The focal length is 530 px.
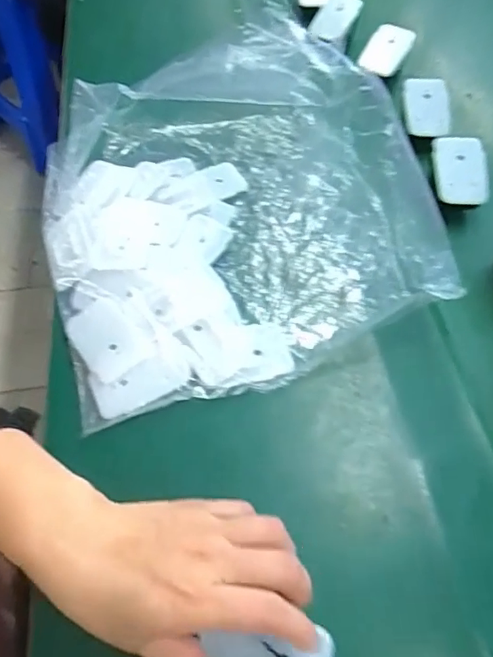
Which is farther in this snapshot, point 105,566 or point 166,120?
point 166,120

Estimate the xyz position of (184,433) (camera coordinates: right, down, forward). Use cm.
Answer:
(-4.3, 7.2, 36.7)

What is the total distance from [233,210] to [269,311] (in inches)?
4.48

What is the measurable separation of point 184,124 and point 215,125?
3.1 cm

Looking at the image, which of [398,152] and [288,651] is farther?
[398,152]

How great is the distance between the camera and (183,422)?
0.37 m

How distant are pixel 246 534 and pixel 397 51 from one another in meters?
0.53

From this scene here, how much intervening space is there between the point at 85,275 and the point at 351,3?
0.45 m

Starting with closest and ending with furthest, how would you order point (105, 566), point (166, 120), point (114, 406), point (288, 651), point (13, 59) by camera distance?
point (105, 566) → point (288, 651) → point (114, 406) → point (166, 120) → point (13, 59)

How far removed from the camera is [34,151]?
4.797 ft

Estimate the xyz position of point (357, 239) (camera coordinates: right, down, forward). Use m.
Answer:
(0.095, -0.076, 0.455)

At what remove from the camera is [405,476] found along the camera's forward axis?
350mm

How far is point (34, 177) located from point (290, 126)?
115.2 centimetres

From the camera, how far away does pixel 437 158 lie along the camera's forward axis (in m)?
0.47

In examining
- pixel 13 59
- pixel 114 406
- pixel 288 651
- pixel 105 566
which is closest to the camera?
pixel 105 566

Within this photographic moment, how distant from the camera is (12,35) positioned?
1.29m

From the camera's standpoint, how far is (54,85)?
4.315 ft

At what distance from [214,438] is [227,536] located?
0.300 ft

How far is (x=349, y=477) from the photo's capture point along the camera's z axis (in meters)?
0.35

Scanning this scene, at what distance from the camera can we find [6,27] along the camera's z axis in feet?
4.19

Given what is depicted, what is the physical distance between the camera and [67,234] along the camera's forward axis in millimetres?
431

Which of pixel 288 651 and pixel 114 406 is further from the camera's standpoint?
pixel 114 406

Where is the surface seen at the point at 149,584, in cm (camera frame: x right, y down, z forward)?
(-4.7, 12.4, 25.9)
